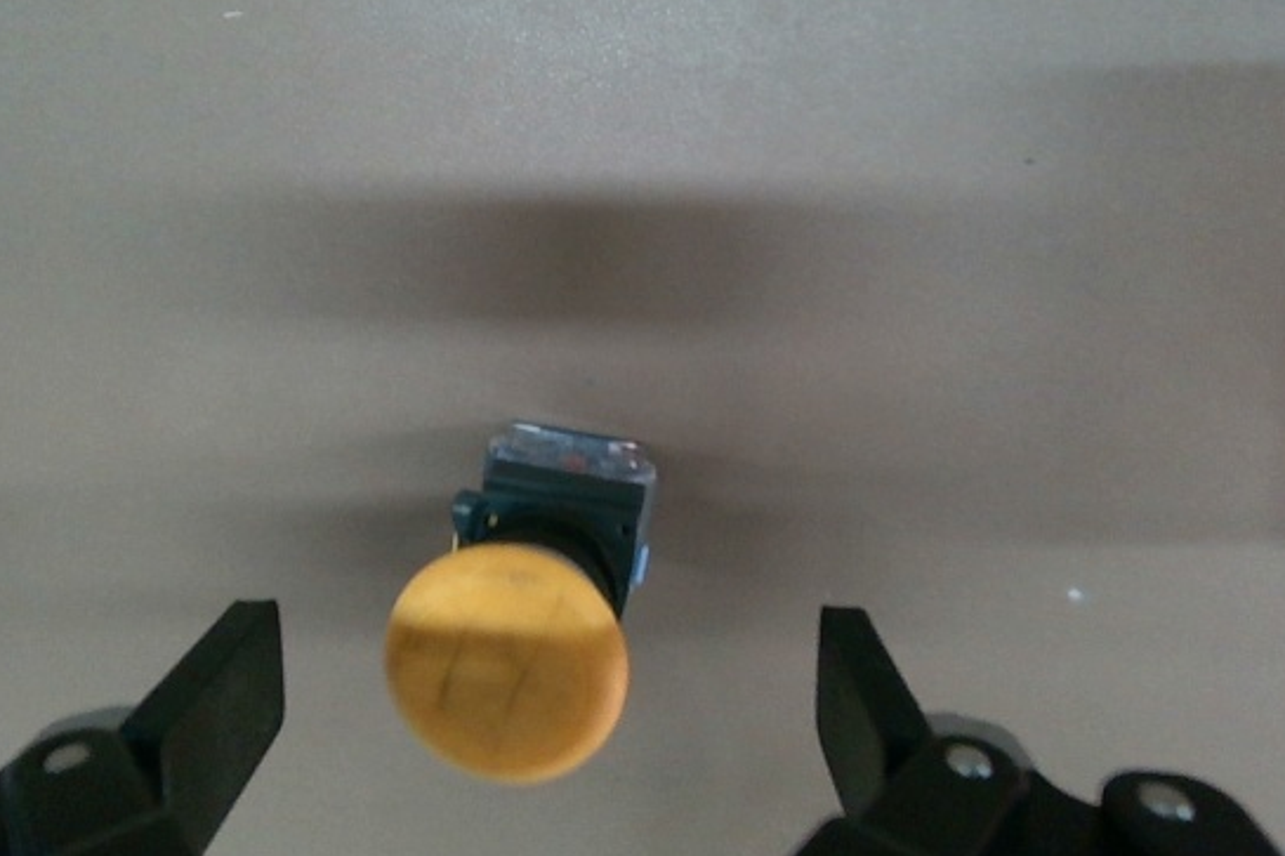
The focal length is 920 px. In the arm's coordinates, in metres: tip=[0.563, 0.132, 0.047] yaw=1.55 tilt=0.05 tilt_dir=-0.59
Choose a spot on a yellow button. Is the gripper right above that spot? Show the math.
Yellow button: pixel (505, 647)
Where the gripper would land: (558, 630)
Error right in the picture: about -0.005 m
Error up in the picture: about 0.012 m
Picture right, in the arm's axes = (cos(yaw), sin(yaw)) = (cos(1.55), sin(1.55)) = (0.021, 1.000)
Picture up, in the arm's axes = (-sin(yaw), cos(yaw)) = (-1.000, 0.021)
Move = error right * picture right + error up * picture up = -0.005 * (0.021, 1.000) + 0.012 * (-1.000, 0.021) = (-0.012, -0.005) m
Target = tip + move = (0.563, 0.132) + (-0.012, -0.005) = (0.551, 0.127) m
Distance to move = sqrt((-0.012)^2 + (-0.005)^2) = 0.013 m
Lined up (within 0.02 m)? 0.013 < 0.02, so yes
